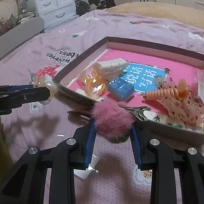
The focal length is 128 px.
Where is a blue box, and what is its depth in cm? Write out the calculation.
Position in the image: (121, 90)
Opposite edges: (108, 83), (132, 97)
Size in the image = √((132 - 108)² + (97 - 83)²) = 28 px
Real size ≈ 5.1 cm
Distance = focal length · real size / size in the image = 128 · 5.1 / 28 = 23.3 cm
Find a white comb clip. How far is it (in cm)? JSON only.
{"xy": [110, 68], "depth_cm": 25.7}
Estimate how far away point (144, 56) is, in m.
0.340
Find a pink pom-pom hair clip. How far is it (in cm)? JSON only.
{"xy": [113, 118], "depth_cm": 10.3}
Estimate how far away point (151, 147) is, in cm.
7.0
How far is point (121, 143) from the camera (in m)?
0.175
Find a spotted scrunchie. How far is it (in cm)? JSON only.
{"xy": [180, 107], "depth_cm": 16.1}
